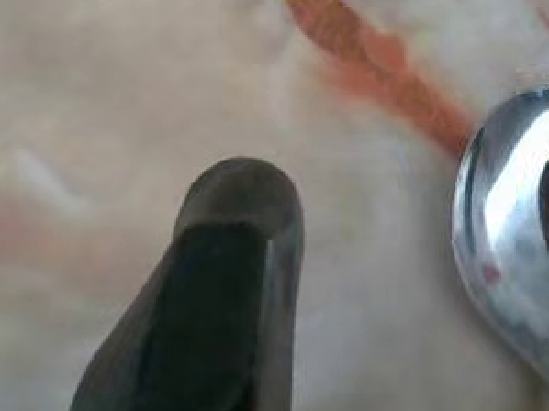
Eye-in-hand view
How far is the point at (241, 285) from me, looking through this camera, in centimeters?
6.7 cm.
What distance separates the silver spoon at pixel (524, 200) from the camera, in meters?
0.139 m.
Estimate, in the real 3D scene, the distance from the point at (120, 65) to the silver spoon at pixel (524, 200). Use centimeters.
10.9 cm.
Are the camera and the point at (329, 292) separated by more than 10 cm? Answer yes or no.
Yes.
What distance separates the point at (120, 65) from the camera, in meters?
0.193 m.
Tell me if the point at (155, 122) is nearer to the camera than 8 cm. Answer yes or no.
No.
